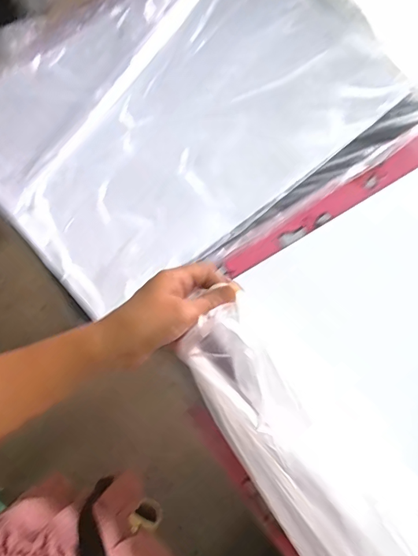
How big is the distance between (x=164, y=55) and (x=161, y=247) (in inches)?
11.60

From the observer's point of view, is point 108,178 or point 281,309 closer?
point 281,309

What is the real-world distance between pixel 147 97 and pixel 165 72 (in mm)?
45

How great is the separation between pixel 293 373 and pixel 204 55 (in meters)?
0.455

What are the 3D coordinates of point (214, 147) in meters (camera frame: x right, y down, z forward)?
(0.004, -0.160, 0.595)

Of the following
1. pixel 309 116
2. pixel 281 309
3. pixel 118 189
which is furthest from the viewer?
pixel 309 116

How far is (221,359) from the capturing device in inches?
14.63

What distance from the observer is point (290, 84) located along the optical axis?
0.636 m

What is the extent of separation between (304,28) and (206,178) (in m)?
0.258

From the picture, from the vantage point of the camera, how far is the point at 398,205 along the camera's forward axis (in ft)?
1.832

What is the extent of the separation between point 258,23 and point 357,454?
570 mm

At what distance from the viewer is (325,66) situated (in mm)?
644

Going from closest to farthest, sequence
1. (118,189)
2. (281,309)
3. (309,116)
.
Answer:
(281,309) → (118,189) → (309,116)

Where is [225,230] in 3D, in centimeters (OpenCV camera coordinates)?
(1.7, -5.3, 54.5)

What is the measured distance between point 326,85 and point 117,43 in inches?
11.45

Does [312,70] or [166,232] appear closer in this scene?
[166,232]

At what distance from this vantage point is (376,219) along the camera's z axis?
1.796ft

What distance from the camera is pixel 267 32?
663 mm

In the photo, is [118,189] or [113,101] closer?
[118,189]

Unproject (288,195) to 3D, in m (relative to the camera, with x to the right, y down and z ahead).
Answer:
(0.093, -0.095, 0.573)

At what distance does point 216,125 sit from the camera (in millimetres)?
609

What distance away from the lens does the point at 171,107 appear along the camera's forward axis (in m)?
0.619

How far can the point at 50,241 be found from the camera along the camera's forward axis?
1.699 feet
